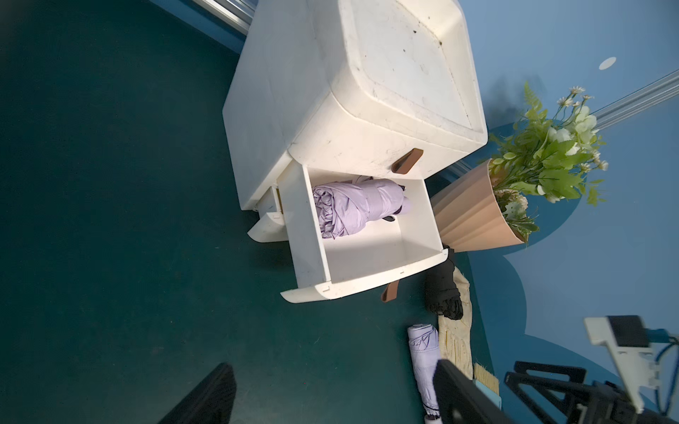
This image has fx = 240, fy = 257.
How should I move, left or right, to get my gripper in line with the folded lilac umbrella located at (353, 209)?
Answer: Right.
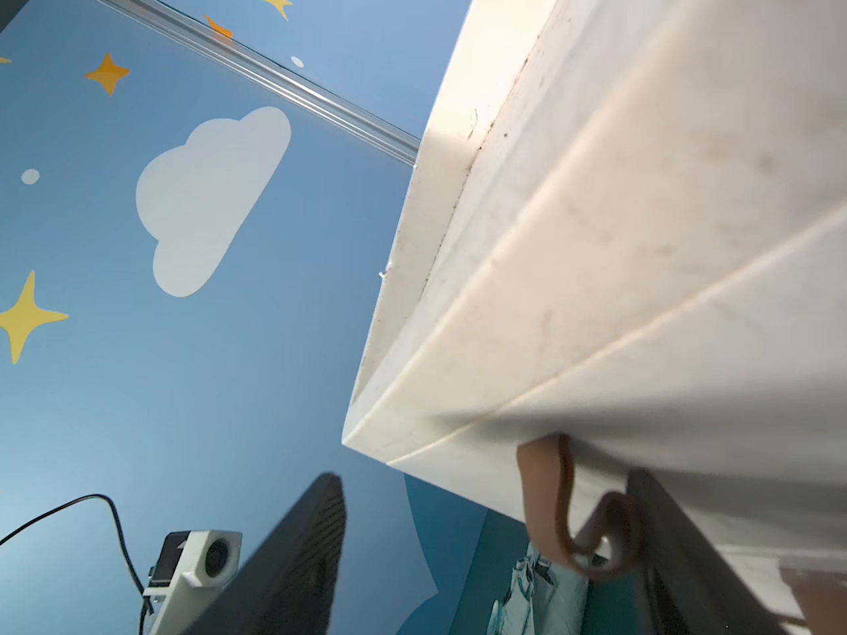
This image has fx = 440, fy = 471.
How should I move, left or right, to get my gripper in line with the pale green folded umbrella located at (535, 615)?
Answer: Right.
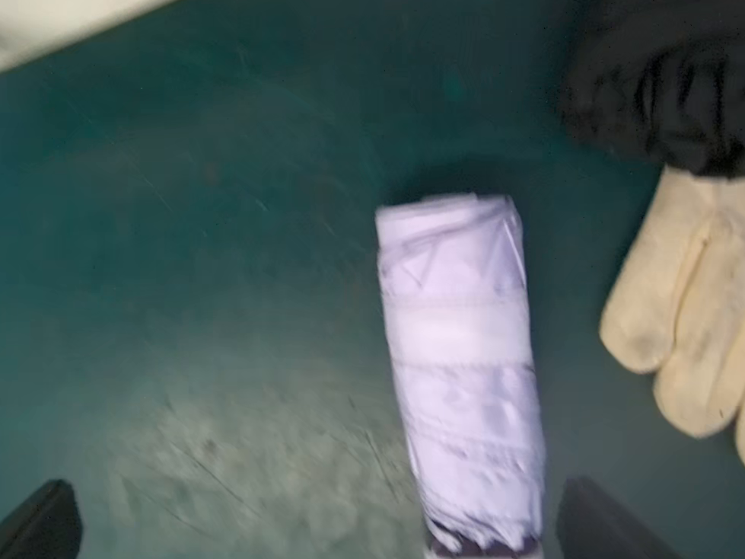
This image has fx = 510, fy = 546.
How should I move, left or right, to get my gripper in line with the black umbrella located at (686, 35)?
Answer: Right.
